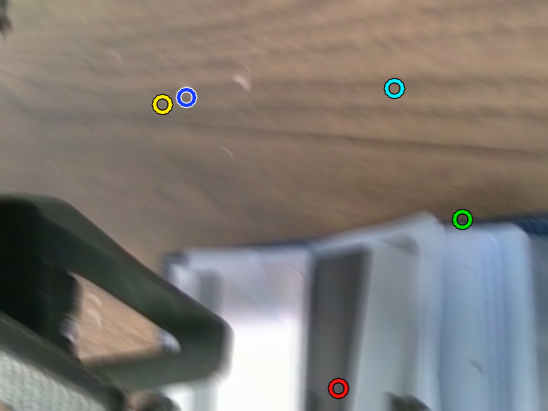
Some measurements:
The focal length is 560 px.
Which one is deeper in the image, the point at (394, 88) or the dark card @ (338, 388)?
point at (394, 88)
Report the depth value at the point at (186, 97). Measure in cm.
26.0
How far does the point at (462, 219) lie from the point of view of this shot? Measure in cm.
16.9
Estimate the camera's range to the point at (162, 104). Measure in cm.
27.0
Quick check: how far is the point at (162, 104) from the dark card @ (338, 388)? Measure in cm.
16.3
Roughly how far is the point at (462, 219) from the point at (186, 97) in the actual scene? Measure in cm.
14.3
